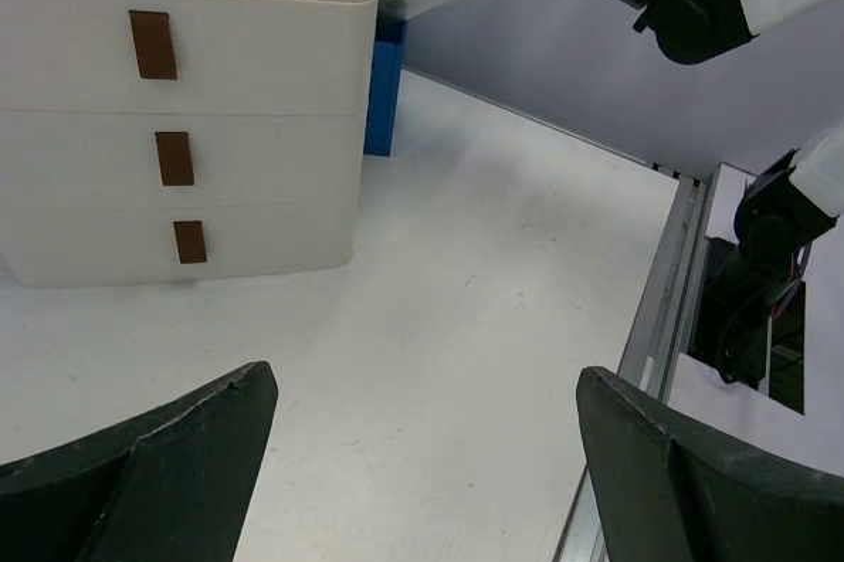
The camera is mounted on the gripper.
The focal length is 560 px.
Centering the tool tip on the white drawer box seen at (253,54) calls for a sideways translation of 4.5 inches to the left.
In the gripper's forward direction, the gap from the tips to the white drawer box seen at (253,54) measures 10.3 inches.
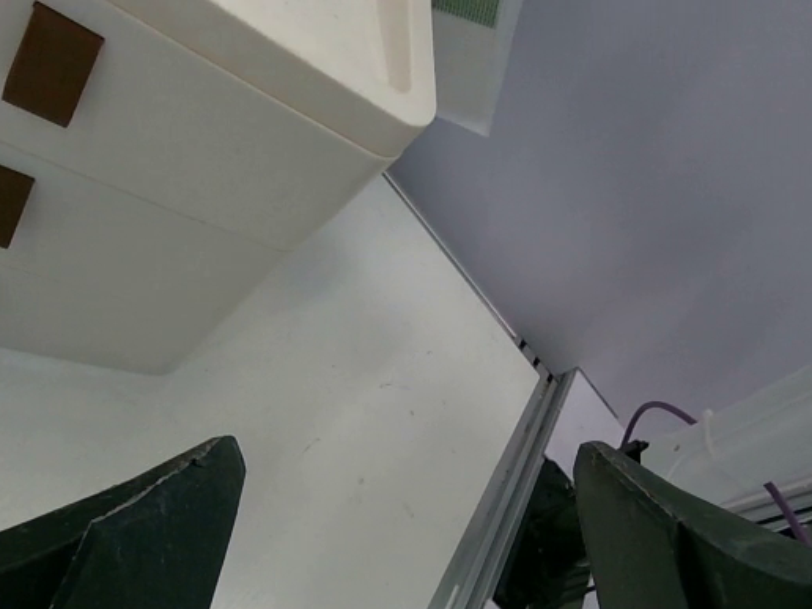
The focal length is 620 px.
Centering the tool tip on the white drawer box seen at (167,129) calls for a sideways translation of 3.8 inches to the left.
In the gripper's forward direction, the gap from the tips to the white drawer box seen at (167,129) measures 5.6 inches.
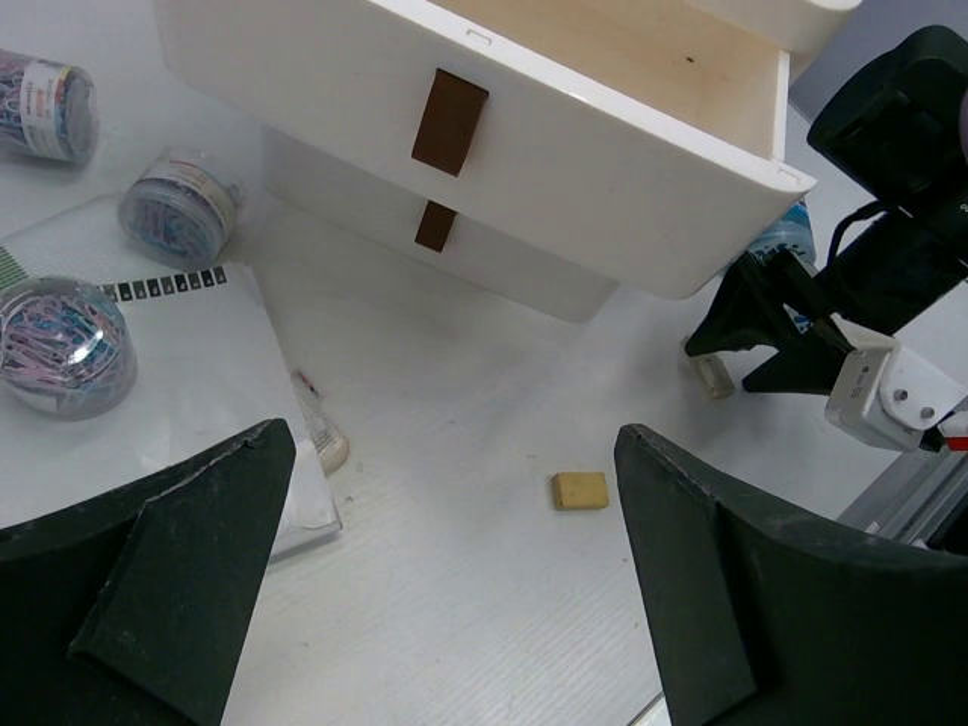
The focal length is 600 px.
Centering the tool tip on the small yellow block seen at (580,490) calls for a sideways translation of 2.8 inches to the right.
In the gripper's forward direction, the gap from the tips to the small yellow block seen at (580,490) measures 3.8 inches.
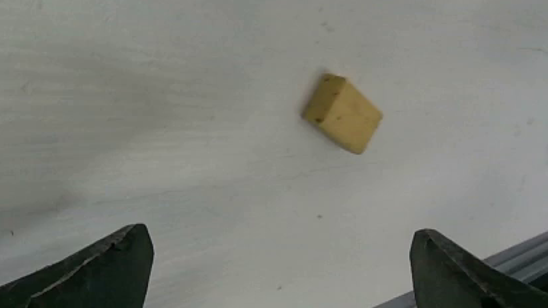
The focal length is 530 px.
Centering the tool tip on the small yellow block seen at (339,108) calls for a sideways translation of 0.9 inches to the right.
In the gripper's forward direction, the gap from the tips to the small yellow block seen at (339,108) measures 3.0 inches.
